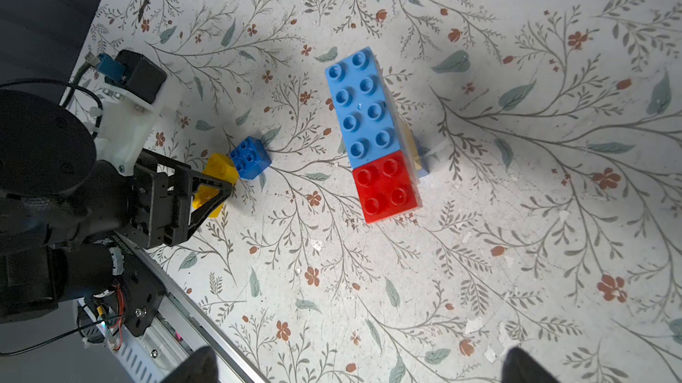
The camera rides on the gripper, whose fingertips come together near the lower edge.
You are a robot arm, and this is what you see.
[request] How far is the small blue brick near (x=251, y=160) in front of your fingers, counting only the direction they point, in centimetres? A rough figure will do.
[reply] 24 centimetres.
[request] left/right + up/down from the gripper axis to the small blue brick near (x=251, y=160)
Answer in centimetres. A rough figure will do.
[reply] Left 12 centimetres, down 3 centimetres.
